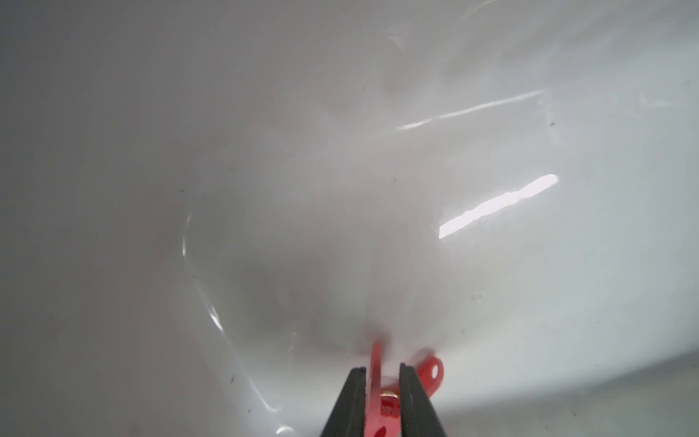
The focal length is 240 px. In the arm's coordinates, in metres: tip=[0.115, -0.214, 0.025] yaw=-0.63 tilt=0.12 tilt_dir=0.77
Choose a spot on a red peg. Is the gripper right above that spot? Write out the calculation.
Red peg: at (384, 414)
Spot straight below the gripper: (363, 340)
Offset right in the image: about 0.008 m
Offset up in the image: about -0.018 m
Image right, in the arm's axes = (cos(yaw), sin(yaw)) = (cos(-0.63), sin(-0.63)) = (0.808, -0.589)
Image up, in the arm's axes = (-sin(yaw), cos(yaw)) = (0.589, 0.808)
Move = offset right * image right + offset up * image up = 0.008 * (0.808, -0.589) + (-0.018) * (0.589, 0.808) = (-0.004, -0.019) m
New position = tip + move = (0.115, -0.214) + (-0.004, -0.019) = (0.111, -0.233) m
Length of the move = sqrt((-0.004)^2 + (-0.019)^2) = 0.019 m
Lined up (within 0.02 m)? 0.019 < 0.02, so yes
